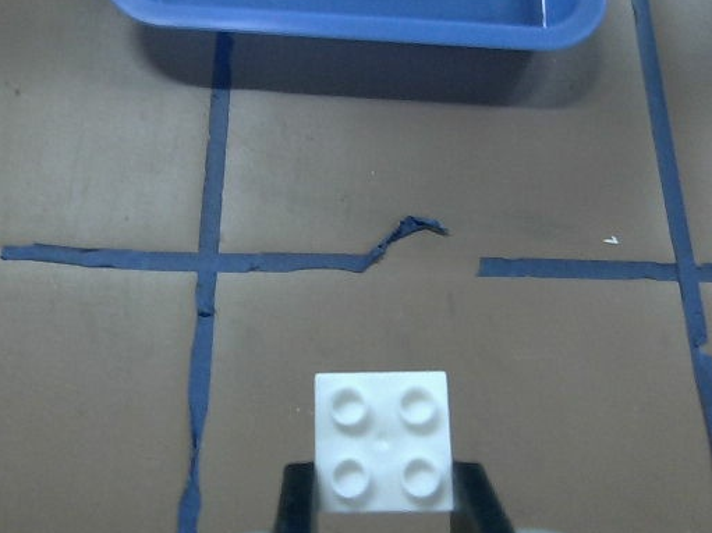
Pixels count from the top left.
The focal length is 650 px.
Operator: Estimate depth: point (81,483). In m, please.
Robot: 0.28 m
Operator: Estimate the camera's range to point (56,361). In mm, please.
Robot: 300 mm
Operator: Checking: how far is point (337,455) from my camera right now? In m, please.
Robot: 0.15 m
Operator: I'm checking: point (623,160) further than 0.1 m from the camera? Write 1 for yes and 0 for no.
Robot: 1
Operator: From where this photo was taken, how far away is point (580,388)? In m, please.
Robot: 0.31 m
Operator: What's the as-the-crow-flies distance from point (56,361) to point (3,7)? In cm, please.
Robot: 21 cm
